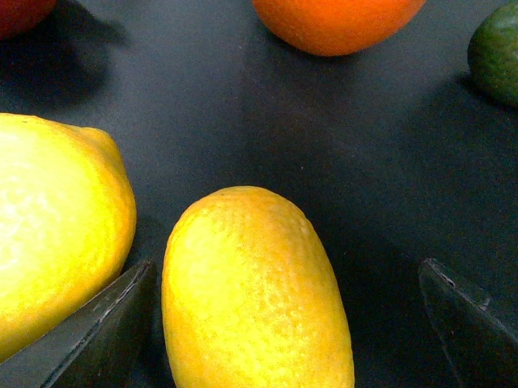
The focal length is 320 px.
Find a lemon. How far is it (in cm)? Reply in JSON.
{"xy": [255, 290], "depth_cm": 7.6}
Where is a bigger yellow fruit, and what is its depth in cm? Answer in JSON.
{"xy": [48, 234], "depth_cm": 7.3}
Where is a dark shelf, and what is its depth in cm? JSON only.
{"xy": [323, 137], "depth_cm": 16.0}
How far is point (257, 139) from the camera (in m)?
0.154
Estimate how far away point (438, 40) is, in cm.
20.6
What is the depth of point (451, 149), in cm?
16.9
